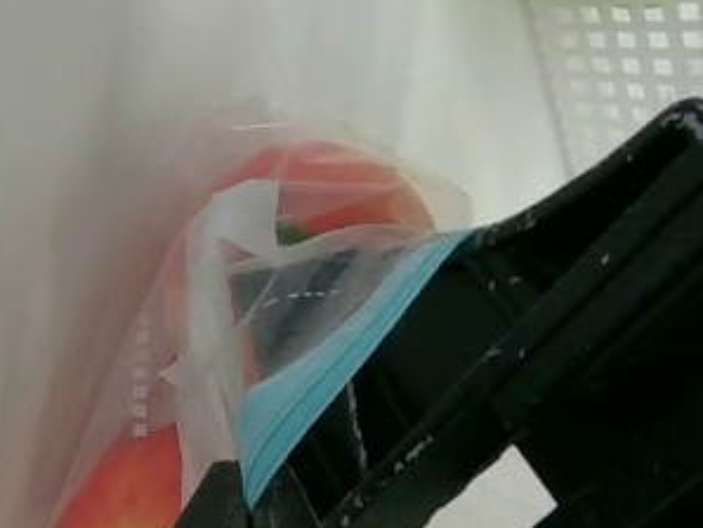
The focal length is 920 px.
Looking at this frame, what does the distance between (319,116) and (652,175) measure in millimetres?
182

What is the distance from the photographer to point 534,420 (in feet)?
0.475

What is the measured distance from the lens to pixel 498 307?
0.156 meters

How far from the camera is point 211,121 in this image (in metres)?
0.273

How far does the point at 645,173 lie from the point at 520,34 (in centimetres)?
27.9

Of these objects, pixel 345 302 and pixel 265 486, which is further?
pixel 345 302

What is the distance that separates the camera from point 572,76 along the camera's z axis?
0.406 meters

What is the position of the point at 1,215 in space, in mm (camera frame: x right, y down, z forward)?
(-86, -12, 221)

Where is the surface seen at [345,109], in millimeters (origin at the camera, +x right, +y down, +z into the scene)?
(-3, -51, 319)

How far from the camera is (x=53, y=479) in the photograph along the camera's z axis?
23.4 cm

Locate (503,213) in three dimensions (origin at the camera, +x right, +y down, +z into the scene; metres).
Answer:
(0.063, -0.020, 0.403)

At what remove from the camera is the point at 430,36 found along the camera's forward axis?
35.5cm

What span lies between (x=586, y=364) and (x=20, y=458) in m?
0.152

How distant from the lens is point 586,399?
0.146m

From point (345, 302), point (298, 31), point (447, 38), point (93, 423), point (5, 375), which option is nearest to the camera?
point (345, 302)

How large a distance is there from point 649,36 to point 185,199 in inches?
7.63

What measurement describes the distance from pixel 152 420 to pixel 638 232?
14.7 centimetres

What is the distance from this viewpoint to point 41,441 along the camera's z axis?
23.1cm

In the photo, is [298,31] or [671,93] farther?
[671,93]

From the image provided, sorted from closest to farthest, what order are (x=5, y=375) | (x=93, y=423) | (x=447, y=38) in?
(x=5, y=375) < (x=93, y=423) < (x=447, y=38)

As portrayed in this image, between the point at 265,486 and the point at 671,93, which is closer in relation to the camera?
the point at 265,486

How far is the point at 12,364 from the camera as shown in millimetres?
223
